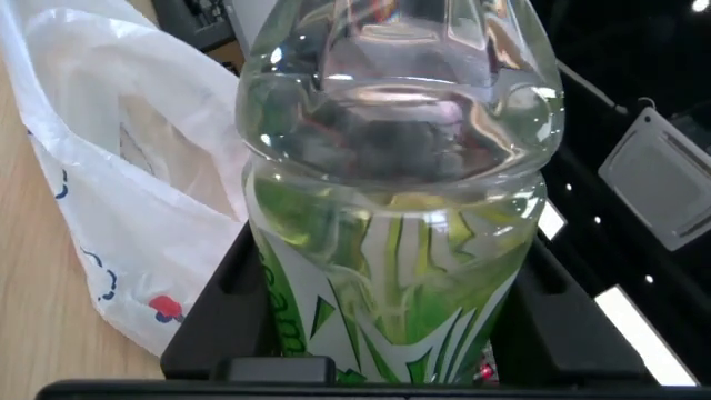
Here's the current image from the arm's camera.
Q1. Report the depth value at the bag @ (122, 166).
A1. approximately 176 mm

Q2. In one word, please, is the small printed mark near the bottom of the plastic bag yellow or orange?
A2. Red

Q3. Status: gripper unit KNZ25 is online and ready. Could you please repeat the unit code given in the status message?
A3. The code is KNZ25.

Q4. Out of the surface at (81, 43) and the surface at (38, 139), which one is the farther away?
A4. the surface at (81, 43)

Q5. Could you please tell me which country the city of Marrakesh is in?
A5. It is in Morocco.

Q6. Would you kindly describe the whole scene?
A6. A clear plastic bottle with a green and white label is held close to the camera by a dark gripper. To the left, a white plastic bag rests on a light wooden surface. Bright lights and a pale panel can be seen overhead on the right.

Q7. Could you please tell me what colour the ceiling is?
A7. The ceiling is black.

